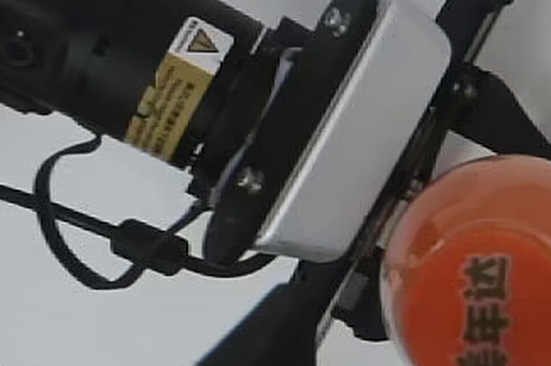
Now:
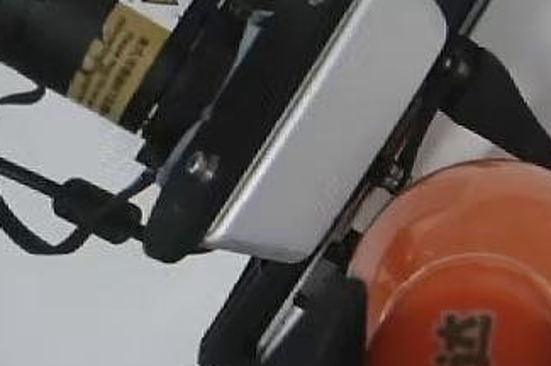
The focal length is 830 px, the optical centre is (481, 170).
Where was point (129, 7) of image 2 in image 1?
[177, 57]
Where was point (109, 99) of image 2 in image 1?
[161, 138]
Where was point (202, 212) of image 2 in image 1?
[252, 220]
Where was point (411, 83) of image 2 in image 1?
[423, 98]
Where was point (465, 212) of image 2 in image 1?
[476, 197]
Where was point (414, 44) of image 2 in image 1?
[423, 62]
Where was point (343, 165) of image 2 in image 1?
[370, 171]
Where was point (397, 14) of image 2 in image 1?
[407, 39]
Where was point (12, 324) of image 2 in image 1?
out of view
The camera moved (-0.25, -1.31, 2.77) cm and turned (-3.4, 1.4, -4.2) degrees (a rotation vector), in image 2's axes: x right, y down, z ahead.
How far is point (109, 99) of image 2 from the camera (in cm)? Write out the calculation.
In image 1: (161, 138)
Lens distortion: small
With the camera's turn undone = (161, 138) rotated by (3.4, -1.4, 4.2) degrees = (141, 63)
Shift in y = 63 - 99 = -36 px
Pixels from centre = 63 - 170 = -107 px
Depth = (focal length · move down - pixels from centre · move ahead) / shift = (830 · (-1.31) - (-107) · 2.77) / (-36) = (-1087.3 - (-296.39)) / (-36) = -790.91 / (-36) = 22.0 cm
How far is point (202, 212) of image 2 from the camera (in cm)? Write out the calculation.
In image 1: (252, 220)
Lens distortion: small
With the camera's turn undone = (252, 220) rotated by (3.4, -1.4, 4.2) degrees = (229, 153)
Shift in y = 153 - 212 = -59 px
Pixels from centre = 153 - 170 = -17 px
Depth = (focal length · move down - pixels from centre · move ahead) / shift = (830 · (-1.31) - (-17) · 2.77) / (-59) = (-1087.3 - (-47.09)) / (-59) = -1040.21 / (-59) = 17.6 cm
